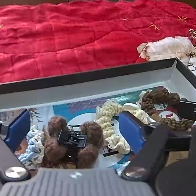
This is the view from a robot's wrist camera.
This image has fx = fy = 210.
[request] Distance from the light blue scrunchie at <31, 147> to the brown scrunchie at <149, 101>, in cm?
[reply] 14.3 centimeters.
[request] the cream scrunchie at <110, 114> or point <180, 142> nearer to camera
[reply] Point <180, 142>.
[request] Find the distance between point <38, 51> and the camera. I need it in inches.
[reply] 13.2 inches.
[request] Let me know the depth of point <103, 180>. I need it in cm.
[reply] 6.1 centimeters.
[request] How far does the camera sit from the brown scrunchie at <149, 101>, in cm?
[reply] 24.3 centimeters.
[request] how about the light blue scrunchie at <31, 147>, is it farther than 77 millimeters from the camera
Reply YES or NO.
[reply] YES.
